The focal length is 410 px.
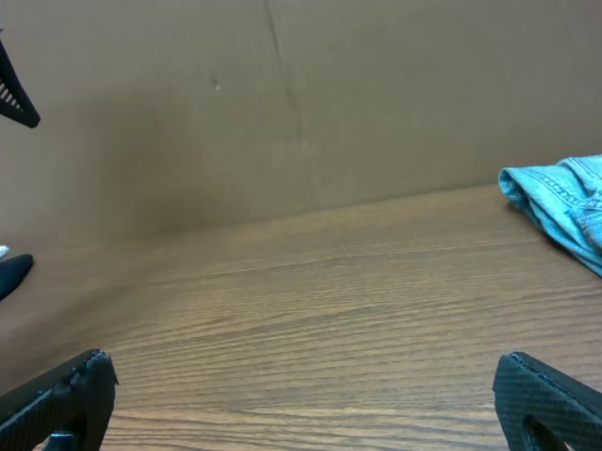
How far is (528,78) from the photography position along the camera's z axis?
0.514 meters

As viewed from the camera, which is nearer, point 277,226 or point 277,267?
point 277,267

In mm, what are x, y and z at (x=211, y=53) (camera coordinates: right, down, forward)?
(-122, -234, 551)

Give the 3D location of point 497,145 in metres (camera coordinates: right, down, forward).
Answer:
(0.274, -0.111, 0.563)

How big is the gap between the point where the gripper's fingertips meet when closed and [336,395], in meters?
0.247

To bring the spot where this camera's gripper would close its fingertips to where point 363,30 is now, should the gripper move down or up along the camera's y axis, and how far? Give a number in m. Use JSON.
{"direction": "up", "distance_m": 0.281}

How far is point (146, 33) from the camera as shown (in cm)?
54.8

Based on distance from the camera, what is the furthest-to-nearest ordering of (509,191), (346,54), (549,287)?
(346,54)
(509,191)
(549,287)

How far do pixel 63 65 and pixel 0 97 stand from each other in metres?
0.285

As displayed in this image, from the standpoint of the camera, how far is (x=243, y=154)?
62.2cm

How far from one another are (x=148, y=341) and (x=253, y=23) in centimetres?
41.1

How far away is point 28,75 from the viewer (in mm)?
605

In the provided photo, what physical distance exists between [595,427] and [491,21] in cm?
53.9

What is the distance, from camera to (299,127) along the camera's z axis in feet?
1.928

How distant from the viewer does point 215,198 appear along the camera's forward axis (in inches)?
26.36

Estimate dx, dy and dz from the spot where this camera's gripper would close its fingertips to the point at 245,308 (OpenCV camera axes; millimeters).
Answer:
(-63, 59, 364)

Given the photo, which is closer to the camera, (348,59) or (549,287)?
(549,287)

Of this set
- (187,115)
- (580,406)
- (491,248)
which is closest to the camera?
(580,406)

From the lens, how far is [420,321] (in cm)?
37.0

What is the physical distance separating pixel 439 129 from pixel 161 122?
40.7cm

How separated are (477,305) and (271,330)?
198 mm

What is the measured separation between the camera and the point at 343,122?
0.575m

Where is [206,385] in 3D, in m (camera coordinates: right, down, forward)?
(-0.085, 0.144, 0.366)

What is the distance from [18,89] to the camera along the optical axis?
36.7 centimetres

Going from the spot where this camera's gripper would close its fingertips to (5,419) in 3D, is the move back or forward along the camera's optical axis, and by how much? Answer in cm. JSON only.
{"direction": "back", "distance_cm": 3.2}

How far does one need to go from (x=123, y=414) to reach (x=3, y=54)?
0.332m
